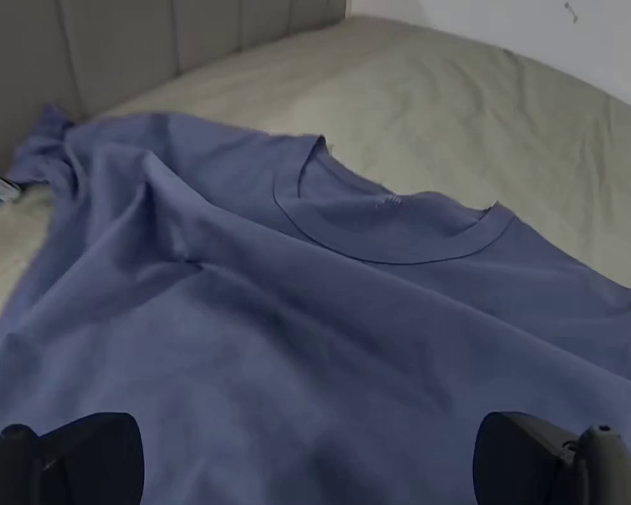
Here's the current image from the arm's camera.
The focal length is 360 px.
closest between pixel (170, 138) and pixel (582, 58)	Pixel (170, 138)
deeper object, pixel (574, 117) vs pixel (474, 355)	Pixel (574, 117)
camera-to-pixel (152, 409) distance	0.155 meters
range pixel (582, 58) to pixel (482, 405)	0.972 meters
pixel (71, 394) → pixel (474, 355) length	0.219 meters
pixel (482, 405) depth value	0.165 meters
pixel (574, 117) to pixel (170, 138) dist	0.599 meters
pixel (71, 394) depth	0.151 meters
